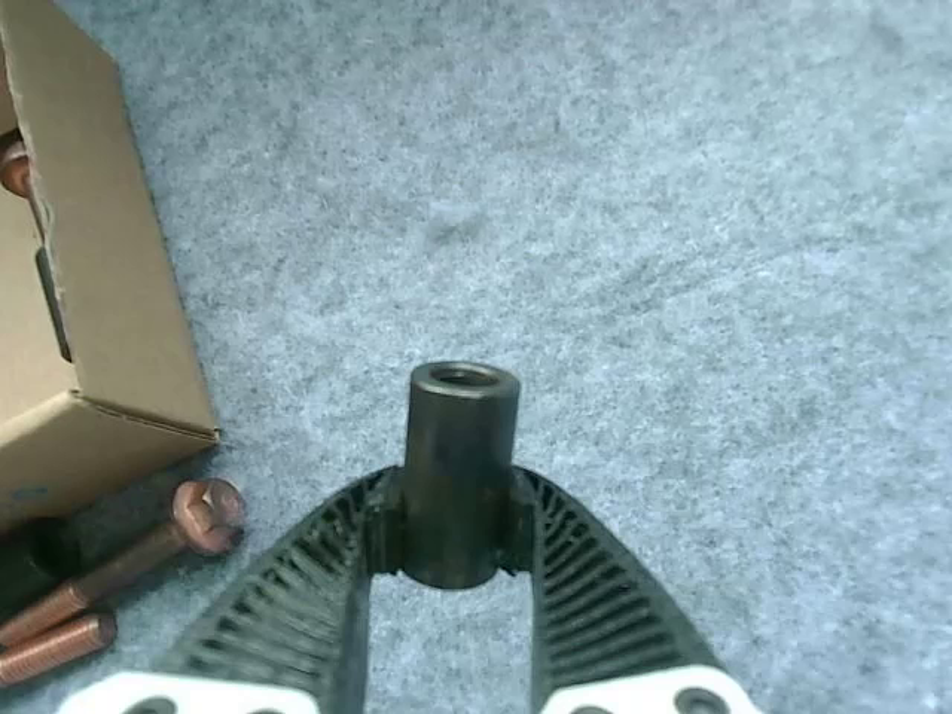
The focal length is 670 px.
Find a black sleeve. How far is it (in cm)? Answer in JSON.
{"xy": [463, 461], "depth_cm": 10.2}
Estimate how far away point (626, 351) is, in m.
0.170
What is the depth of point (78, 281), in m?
0.158
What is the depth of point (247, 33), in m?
0.225
